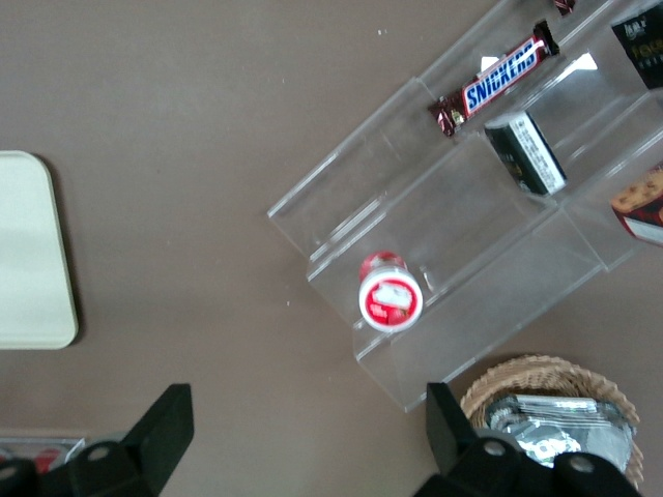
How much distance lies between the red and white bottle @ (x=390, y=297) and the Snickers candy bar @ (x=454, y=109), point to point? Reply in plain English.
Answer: Around 225 millimeters, point to point.
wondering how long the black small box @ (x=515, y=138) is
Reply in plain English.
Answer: My estimate is 80 millimeters.
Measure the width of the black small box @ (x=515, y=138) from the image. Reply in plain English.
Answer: 40 millimeters
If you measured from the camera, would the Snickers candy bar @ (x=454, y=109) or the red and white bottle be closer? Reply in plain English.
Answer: Closer: the red and white bottle
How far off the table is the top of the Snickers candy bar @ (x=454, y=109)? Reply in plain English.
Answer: Its top is 49 millimeters up.
